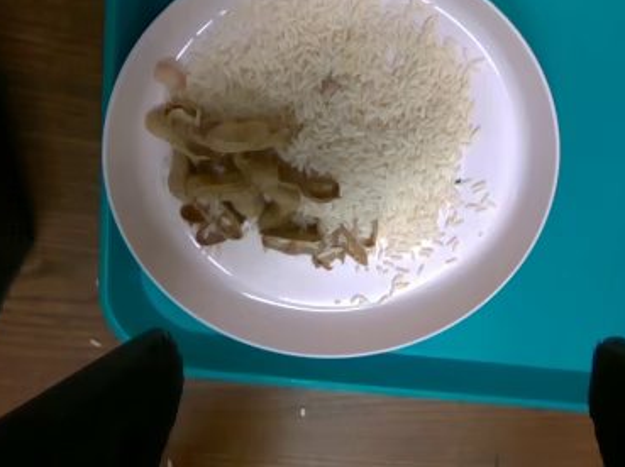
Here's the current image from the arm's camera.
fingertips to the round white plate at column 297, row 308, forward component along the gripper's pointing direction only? 139 millimeters in the pointing direction.
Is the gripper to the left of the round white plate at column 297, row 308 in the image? no
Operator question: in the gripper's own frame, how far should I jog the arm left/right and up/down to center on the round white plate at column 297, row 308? You'd move 44 millimeters to the left and 109 millimeters down.
